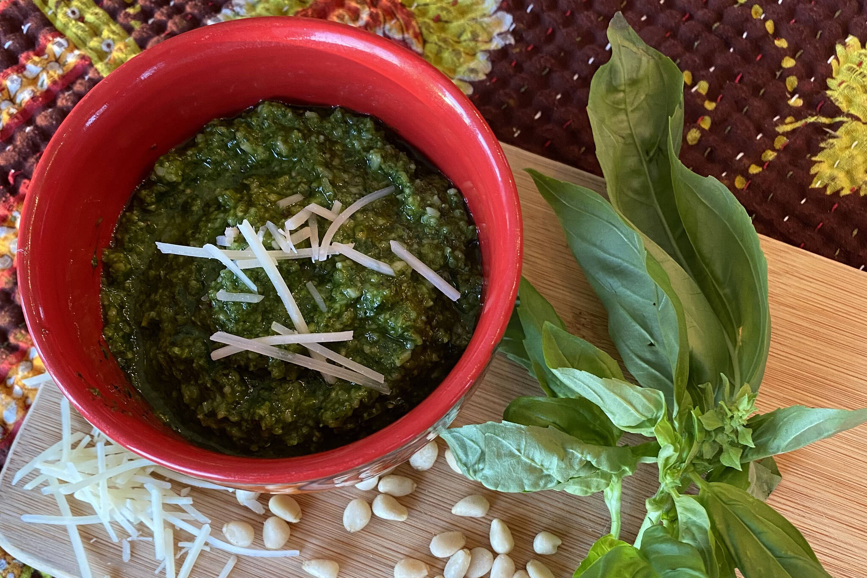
What's your best estimate of how long the pile of shredded cheese located at column 283, row 290 is, in millimetres? Reply in plain English.
It measures roughly 76mm.
Does the red ceramic bowl have a width larger than 62mm? Return a boolean.
true
Do you know how wide the green pesto sauce is, in millimetres? Reply in plain English.
99mm
